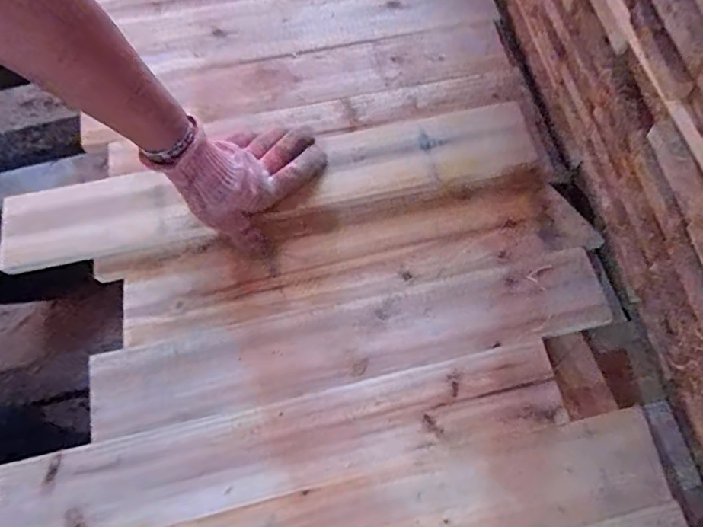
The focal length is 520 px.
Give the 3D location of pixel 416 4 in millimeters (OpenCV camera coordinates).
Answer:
(84, -335, 668)

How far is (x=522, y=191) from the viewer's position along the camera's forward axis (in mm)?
551

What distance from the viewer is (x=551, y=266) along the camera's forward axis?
0.512 metres

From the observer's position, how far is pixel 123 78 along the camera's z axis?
388mm

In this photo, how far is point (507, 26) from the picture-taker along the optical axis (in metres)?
0.663

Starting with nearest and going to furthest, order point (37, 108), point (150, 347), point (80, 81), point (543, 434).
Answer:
point (80, 81), point (543, 434), point (150, 347), point (37, 108)

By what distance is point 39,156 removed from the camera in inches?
40.36

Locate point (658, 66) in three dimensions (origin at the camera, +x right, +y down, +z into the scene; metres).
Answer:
(0.232, -0.149, 0.375)

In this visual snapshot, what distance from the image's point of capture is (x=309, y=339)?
50.6 cm

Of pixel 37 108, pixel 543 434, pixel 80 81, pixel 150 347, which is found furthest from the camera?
pixel 37 108

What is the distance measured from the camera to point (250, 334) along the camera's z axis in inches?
20.18

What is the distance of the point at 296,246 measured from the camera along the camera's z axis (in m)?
0.536

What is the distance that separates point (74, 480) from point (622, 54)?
0.593 metres

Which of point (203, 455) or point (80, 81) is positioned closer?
point (80, 81)

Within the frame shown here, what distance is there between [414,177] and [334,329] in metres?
0.183

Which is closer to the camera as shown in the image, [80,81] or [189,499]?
[80,81]

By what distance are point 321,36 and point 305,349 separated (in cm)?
39.8

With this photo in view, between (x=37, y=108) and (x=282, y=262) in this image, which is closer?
(x=282, y=262)

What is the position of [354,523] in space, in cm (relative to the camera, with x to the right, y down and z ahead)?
(0.3, 21.8, 43.7)

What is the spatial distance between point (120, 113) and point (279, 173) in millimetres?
169

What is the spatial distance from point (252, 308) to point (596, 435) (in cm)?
34.1

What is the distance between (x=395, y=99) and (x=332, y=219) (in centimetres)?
17.7

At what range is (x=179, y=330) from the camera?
52.3 centimetres
